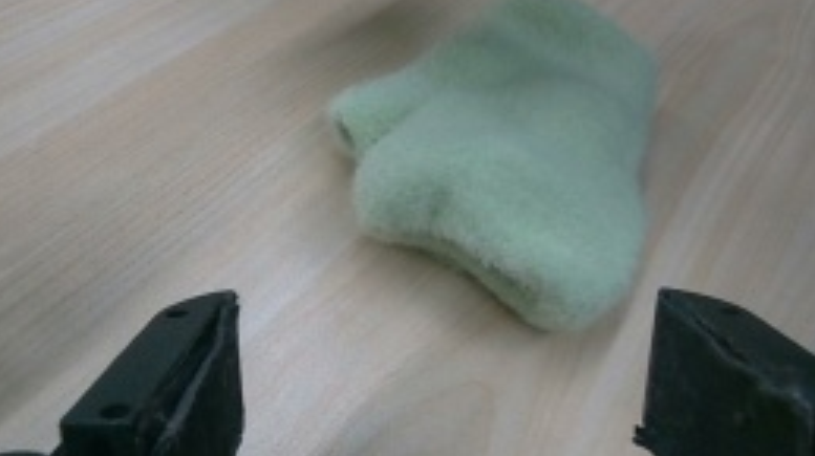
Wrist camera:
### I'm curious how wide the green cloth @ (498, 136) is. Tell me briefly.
roughly 7.7 cm

